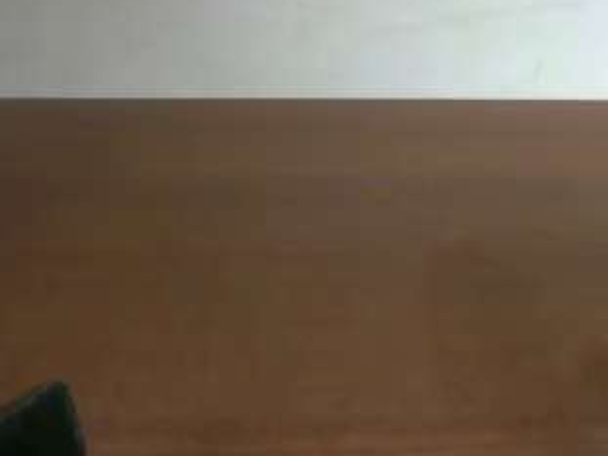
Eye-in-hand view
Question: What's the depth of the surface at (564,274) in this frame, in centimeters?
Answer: about 38cm

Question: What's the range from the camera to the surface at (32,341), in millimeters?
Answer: about 370mm

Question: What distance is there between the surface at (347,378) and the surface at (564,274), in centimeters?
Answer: about 15cm

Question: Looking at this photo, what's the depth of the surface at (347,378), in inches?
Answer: about 13in

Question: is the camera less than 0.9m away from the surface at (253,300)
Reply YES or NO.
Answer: YES

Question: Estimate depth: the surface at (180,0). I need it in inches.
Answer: about 23in

